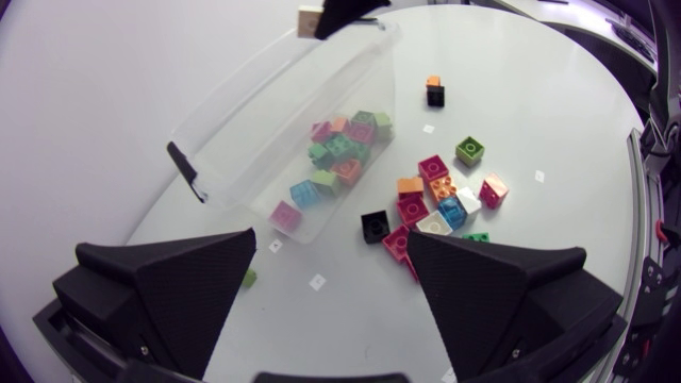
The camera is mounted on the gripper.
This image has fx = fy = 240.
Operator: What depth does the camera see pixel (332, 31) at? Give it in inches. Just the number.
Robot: 7.0
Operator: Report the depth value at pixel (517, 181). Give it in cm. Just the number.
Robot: 26.0
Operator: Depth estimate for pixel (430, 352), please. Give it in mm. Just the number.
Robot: 187
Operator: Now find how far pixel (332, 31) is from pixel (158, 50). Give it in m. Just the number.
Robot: 0.463
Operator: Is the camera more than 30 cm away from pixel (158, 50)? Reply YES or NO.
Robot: YES
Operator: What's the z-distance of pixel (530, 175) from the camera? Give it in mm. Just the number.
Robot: 256
